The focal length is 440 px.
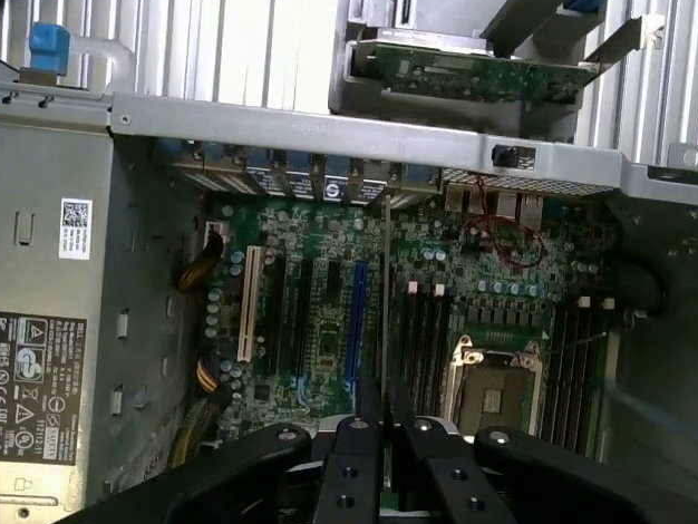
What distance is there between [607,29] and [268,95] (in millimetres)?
292

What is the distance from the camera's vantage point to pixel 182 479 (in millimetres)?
81

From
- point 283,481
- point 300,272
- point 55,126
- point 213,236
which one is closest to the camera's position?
point 283,481

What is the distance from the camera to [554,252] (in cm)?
35.6

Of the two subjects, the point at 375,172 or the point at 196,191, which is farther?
the point at 196,191

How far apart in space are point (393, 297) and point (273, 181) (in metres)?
0.139

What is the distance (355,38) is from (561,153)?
0.705ft

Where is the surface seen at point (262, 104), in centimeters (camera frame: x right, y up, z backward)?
(-6.9, 12.7, -35.1)

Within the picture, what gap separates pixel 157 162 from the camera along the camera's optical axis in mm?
227

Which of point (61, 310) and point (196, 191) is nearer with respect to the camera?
point (61, 310)

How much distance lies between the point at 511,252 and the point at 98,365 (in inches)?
11.40

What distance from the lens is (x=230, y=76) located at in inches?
13.73

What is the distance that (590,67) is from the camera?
0.287m

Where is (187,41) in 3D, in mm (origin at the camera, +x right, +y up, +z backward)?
(-128, 175, -346)

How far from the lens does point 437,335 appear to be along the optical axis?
34.8 centimetres

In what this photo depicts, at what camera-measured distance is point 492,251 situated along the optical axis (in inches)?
13.81

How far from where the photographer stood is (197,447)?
263 mm

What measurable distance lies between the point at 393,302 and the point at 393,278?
0.019 m

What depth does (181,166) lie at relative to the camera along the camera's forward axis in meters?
0.229

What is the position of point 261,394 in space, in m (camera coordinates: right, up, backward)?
(-0.068, -0.103, -0.341)

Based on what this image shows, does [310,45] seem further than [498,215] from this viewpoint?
Yes

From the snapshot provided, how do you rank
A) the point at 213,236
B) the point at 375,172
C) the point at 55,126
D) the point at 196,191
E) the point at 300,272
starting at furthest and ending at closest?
1. the point at 300,272
2. the point at 196,191
3. the point at 213,236
4. the point at 375,172
5. the point at 55,126

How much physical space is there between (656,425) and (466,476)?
310 millimetres
